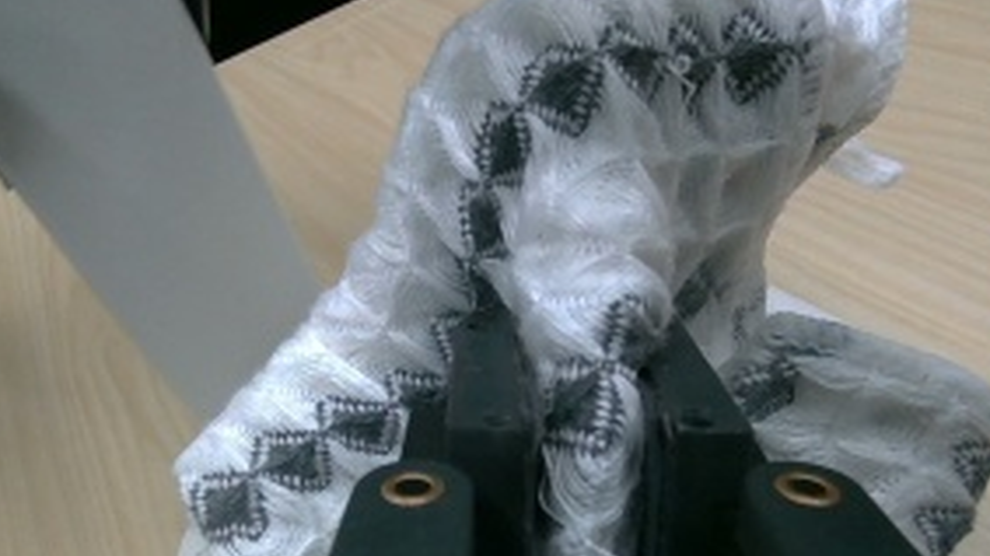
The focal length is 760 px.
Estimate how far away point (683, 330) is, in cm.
9.4
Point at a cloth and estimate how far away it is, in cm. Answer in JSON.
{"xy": [669, 71], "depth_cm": 8.3}
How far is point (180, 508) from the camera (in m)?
0.225
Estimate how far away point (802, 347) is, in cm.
11.3
